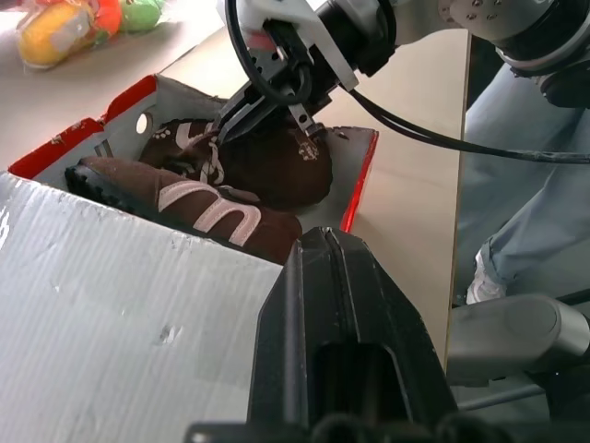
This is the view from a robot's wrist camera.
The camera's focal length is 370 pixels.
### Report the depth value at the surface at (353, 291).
6.7 cm

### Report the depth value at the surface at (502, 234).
87.5 cm

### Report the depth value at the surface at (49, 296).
14.3 cm

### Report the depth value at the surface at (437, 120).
40.0 cm

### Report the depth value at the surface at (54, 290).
14.4 cm

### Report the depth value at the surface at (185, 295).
13.9 cm

